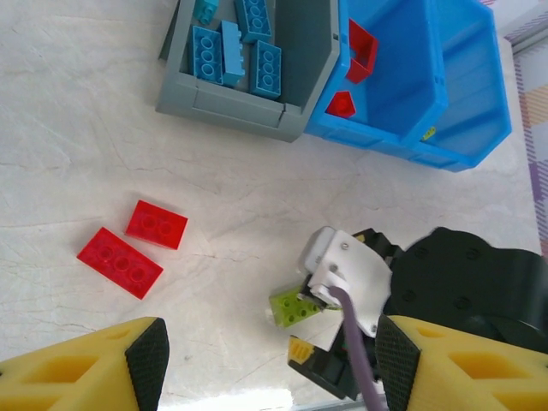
Question: Turn this photo 90° to the right: does the light blue brick at 206,49 end up above or below the lime green lego at 289,310?
A: below
B: above
Answer: B

Question: Would the light blue brick at 206,49 survive a crop that discards everything to the left of the gripper?
A: yes
B: no
Answer: B

Question: After a quarter turn clockwise of the image, which of the light blue brick at 206,49 or the lime green lego at 289,310 lies closer to the left edge?
A: the lime green lego
B: the light blue brick
Answer: A

